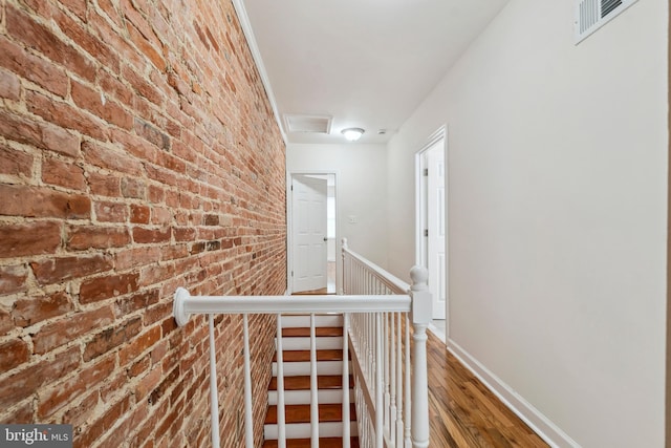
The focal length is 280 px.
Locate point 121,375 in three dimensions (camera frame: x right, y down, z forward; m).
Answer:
(-0.55, 0.38, 0.71)

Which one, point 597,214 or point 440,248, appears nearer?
point 597,214

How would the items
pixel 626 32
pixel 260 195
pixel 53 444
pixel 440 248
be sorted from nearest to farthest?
1. pixel 53 444
2. pixel 626 32
3. pixel 260 195
4. pixel 440 248

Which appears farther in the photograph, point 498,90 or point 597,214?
point 498,90

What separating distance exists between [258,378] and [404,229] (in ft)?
8.93

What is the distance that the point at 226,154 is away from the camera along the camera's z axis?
1.53 meters

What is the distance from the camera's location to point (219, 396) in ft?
4.42

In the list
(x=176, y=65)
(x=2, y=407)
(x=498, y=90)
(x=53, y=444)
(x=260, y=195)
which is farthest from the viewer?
(x=260, y=195)

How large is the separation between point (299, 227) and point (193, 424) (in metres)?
3.76

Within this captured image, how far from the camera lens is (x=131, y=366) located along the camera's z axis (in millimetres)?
754

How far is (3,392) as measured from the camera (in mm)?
444

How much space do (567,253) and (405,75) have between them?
6.94 ft

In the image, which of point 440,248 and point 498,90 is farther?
point 440,248

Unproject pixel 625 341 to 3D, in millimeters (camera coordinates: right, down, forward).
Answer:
(1217, 493, 1177)

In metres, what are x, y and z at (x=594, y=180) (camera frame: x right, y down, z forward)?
(1.22, -0.20, 1.32)

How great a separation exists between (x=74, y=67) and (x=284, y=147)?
398 centimetres

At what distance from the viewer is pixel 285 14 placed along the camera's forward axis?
1.95 meters

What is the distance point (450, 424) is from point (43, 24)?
234cm

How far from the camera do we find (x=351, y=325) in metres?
2.72

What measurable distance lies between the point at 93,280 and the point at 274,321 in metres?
2.64

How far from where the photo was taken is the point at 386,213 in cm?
496

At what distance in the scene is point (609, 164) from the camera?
1255 millimetres

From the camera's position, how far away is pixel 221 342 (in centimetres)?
139
